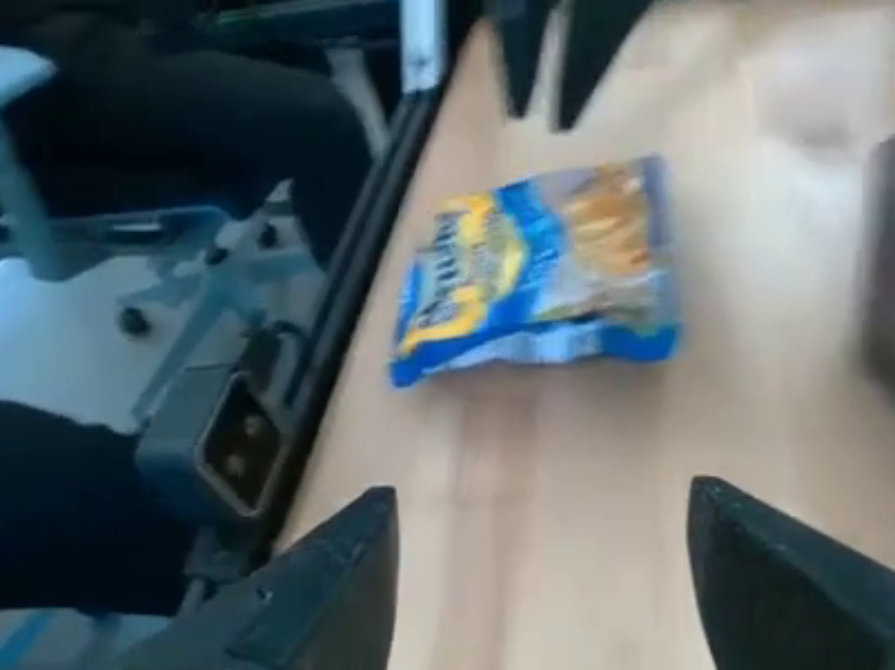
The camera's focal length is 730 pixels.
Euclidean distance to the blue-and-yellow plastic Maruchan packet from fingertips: 194 mm.
